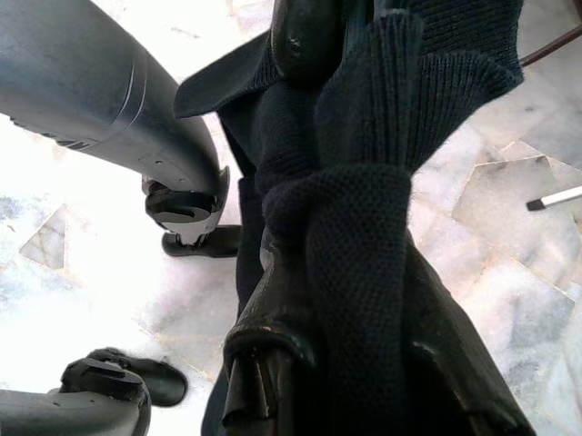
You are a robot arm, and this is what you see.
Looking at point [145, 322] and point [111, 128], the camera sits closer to point [111, 128].
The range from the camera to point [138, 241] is 0.760 m.
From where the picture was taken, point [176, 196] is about 0.407 m away.
